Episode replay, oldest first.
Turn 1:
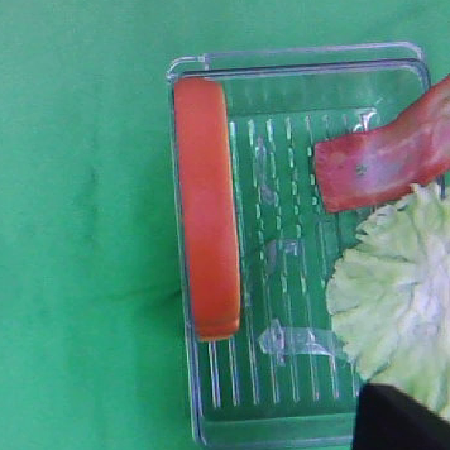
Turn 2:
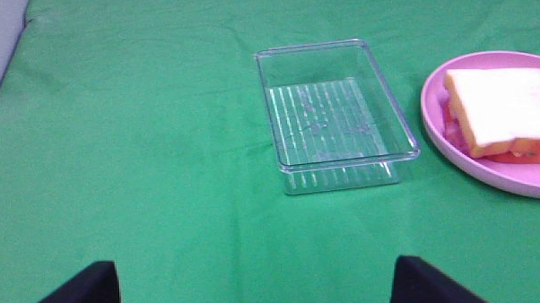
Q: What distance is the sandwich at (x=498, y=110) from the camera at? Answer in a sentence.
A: The depth is 444 mm.
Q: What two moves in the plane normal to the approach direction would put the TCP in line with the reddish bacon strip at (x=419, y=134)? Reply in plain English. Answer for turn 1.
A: Needs 140 mm to the right and 22 mm up to point at the reddish bacon strip at (x=419, y=134).
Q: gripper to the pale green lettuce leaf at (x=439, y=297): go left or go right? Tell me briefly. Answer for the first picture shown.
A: Going by the photo, right.
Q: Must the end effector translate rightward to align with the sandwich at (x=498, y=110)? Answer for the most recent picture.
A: Yes
